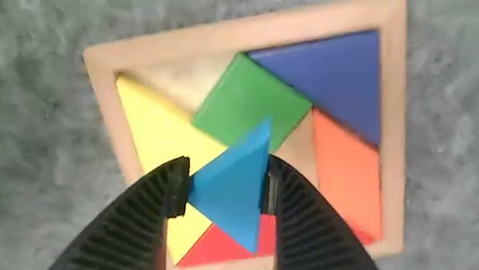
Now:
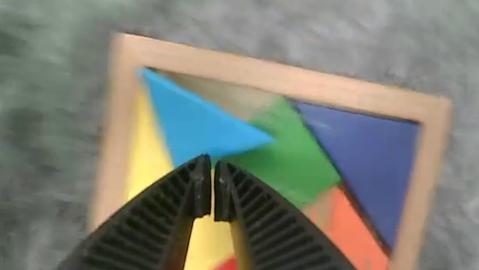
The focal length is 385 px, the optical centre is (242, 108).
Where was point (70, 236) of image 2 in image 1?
[92, 149]
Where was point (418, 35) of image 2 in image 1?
out of view
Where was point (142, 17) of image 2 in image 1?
out of view
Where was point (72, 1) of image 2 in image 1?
out of view
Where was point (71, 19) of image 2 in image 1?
out of view
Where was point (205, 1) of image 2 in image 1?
out of view
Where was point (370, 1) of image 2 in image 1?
out of view
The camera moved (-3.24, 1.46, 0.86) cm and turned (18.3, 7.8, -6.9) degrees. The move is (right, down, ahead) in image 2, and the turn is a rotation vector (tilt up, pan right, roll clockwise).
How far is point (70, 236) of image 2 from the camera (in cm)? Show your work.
In image 1: (92, 149)
Lens distortion: small
With the camera's turn undone = (92, 149) rotated by (-18.3, -7.8, 6.9) degrees = (-2, 264)
Shift in x = -2 − 70 = -72 px
Pixels from centre = -2 − 242 = -244 px
Depth = (focal length × move right − pixels from centre × move ahead) / shift = (385 × (-3.24) − (-244) × 0.86) / (-72) = (-1247.4 − (-209.84)) / (-72) = -1037.56 / (-72) = 14.4 cm
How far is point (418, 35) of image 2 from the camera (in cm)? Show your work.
In image 1: out of view, so can't triangulate
Estimated depth ≈ 14.8 cm
